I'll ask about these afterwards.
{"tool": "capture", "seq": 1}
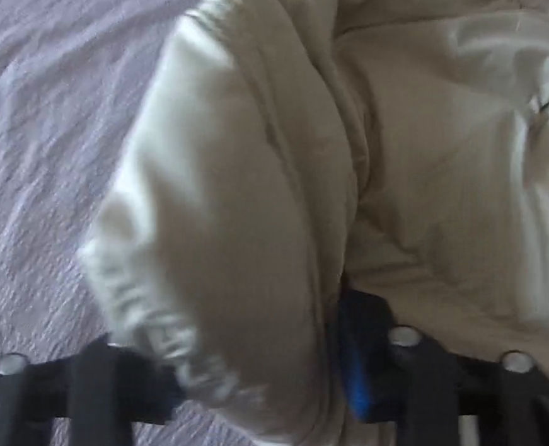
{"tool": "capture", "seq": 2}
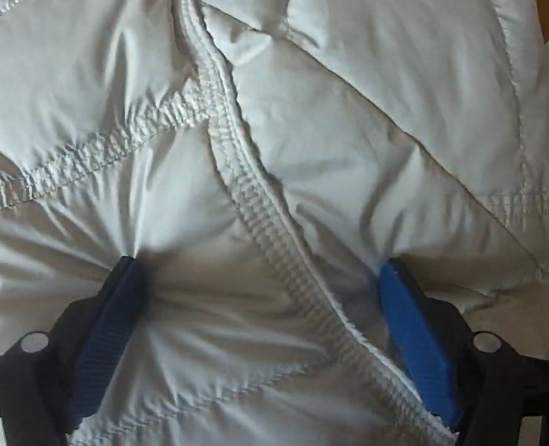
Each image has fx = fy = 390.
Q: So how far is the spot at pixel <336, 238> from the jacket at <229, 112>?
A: approximately 5 cm
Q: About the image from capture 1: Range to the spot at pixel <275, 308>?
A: approximately 9 cm
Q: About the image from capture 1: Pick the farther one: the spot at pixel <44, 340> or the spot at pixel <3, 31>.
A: the spot at pixel <3, 31>
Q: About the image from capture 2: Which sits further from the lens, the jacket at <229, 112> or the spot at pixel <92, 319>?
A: the jacket at <229, 112>
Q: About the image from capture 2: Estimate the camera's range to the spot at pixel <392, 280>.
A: approximately 11 cm
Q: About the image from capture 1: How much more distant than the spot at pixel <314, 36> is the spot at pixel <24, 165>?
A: approximately 4 cm
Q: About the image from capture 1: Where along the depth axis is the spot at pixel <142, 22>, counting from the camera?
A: approximately 19 cm
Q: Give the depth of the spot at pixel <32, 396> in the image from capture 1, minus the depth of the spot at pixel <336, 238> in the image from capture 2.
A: -5 cm
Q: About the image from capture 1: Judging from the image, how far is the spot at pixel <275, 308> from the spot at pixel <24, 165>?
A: approximately 15 cm
